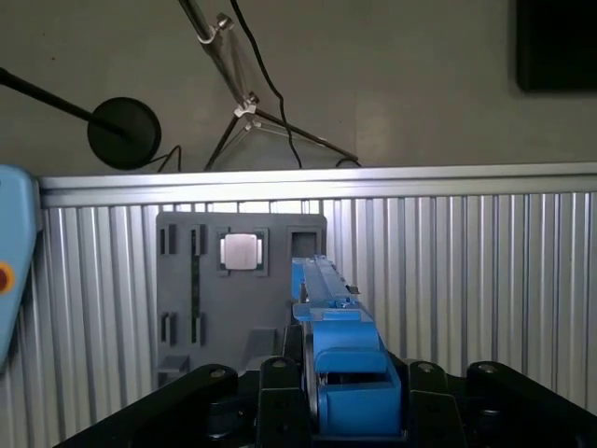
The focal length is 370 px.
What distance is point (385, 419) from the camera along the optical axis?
3.95 inches

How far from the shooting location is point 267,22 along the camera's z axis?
4.099 feet

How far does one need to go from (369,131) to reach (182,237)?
0.977 meters

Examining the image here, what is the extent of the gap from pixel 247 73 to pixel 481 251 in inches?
41.35

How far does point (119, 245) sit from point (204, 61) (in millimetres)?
1001

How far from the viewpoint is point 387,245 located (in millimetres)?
461

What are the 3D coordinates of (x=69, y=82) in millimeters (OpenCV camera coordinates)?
(-780, -501, 1248)

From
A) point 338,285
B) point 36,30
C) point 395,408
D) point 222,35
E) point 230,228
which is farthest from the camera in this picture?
point 36,30

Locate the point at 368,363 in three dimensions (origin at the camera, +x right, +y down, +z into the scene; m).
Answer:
(0.021, 0.039, 0.108)

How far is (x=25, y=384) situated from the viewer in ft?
1.496

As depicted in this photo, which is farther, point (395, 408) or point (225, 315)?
point (225, 315)

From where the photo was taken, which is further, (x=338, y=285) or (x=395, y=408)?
(x=338, y=285)

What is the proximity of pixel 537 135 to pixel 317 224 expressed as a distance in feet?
3.947

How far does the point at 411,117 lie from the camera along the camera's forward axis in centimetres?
127.1

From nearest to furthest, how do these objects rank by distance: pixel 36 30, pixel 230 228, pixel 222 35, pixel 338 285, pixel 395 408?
pixel 395 408, pixel 338 285, pixel 230 228, pixel 222 35, pixel 36 30

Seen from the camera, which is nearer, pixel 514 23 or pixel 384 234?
pixel 384 234

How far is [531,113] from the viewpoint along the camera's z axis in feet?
4.183

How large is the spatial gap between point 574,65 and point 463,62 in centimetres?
35.0

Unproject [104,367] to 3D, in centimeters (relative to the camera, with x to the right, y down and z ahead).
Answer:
(-24.1, 17.3, 45.7)

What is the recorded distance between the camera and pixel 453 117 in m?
1.273

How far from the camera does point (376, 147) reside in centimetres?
127.2

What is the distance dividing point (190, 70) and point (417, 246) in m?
1.099

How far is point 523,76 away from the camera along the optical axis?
123.1 centimetres
